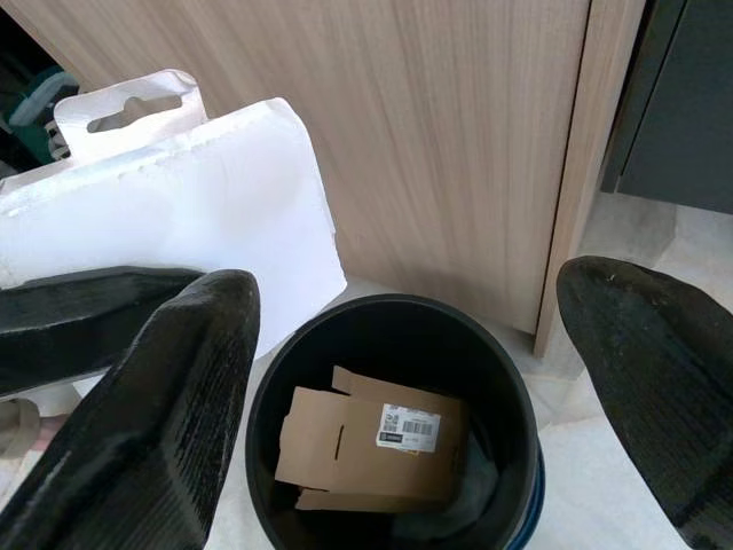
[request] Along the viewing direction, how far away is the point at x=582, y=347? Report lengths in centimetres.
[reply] Maybe 9.3 centimetres.
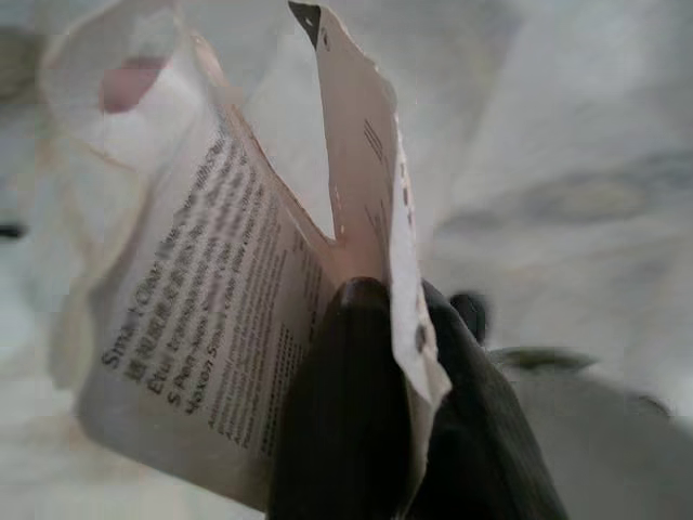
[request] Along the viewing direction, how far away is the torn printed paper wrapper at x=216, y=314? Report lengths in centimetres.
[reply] Maybe 7.5 centimetres.
